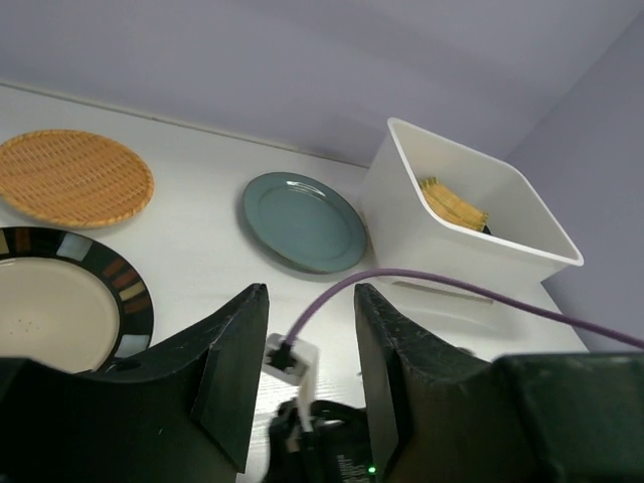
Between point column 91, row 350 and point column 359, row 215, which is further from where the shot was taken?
point column 359, row 215
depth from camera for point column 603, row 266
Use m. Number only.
0.798
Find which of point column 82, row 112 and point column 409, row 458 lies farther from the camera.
point column 82, row 112
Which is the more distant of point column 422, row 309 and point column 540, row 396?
point column 422, row 309
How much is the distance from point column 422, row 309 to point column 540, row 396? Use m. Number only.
0.636
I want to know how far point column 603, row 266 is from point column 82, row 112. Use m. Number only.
0.998
